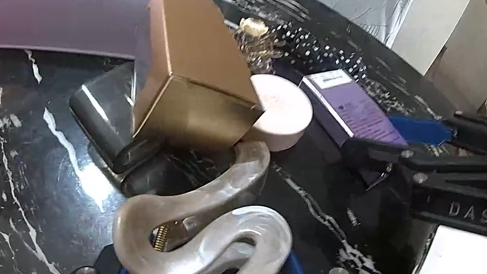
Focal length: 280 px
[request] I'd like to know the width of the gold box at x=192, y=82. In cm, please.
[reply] 4.4 centimetres
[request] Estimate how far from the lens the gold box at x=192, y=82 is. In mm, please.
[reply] Maybe 94 millimetres.
